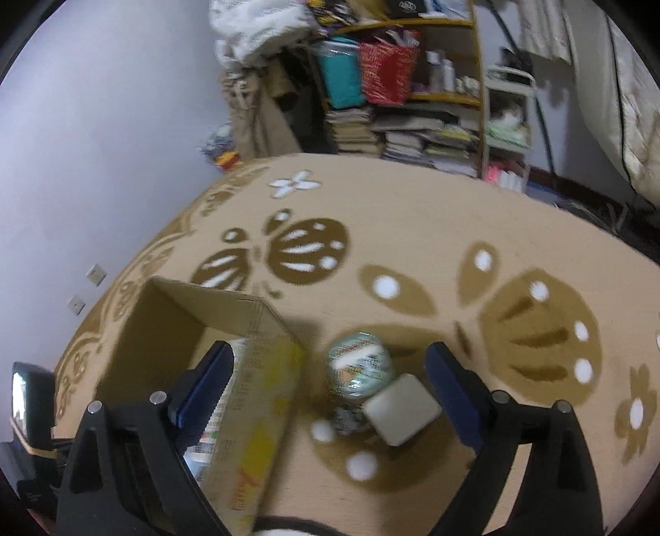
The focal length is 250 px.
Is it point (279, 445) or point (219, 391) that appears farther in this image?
point (279, 445)

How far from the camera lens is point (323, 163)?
0.480 meters

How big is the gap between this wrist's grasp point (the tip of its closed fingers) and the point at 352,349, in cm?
8.9

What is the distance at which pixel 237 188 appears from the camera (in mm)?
517

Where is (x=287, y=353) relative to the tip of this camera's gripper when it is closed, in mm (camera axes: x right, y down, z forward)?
(-34, 28, 69)

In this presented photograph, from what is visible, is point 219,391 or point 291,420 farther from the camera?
point 291,420

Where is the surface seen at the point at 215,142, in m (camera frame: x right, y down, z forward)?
(-0.562, -0.658, 1.058)

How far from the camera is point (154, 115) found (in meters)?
0.830

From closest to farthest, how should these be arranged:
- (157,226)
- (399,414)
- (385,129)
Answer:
(399,414) → (385,129) → (157,226)

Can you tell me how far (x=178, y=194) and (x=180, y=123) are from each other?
0.381 m

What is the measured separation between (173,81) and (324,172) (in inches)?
44.56

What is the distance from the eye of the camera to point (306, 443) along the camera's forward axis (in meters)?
0.190

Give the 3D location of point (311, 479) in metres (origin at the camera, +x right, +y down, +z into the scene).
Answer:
(-0.015, 0.178, 0.167)

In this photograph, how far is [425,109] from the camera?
0.803 metres

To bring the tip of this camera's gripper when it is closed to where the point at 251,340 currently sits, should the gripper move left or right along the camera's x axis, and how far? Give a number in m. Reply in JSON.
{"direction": "left", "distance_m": 0.048}

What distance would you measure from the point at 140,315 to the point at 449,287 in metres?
0.309

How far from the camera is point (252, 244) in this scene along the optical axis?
0.352m

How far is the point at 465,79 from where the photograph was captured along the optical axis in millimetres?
639

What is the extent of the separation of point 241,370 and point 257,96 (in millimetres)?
1165

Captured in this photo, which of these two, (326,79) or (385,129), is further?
(385,129)

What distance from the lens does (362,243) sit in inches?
12.09

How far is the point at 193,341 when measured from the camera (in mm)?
259

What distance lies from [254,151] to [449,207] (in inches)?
41.95

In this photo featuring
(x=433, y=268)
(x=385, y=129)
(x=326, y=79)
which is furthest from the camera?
(x=385, y=129)

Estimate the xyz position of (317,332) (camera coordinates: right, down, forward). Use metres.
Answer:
(-0.011, 0.058, 0.252)

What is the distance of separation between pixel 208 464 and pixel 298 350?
0.132 metres

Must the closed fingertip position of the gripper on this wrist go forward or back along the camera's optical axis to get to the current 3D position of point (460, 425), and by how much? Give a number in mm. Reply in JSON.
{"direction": "back", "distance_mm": 62}
